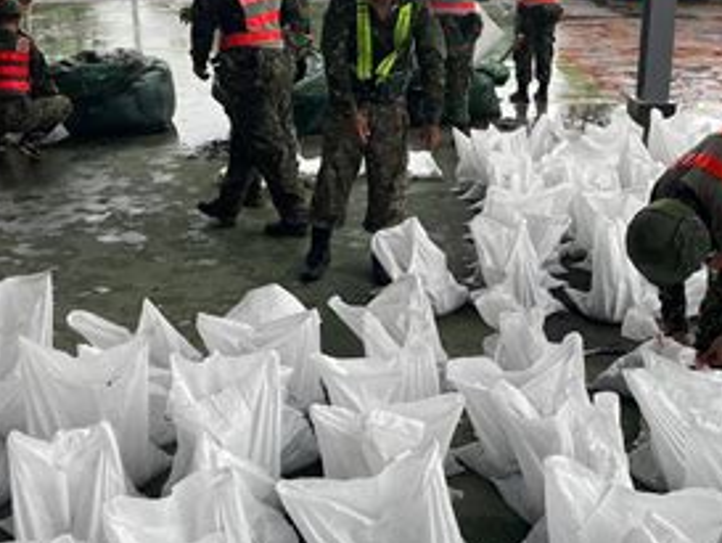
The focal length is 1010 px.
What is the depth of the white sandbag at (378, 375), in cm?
293.0
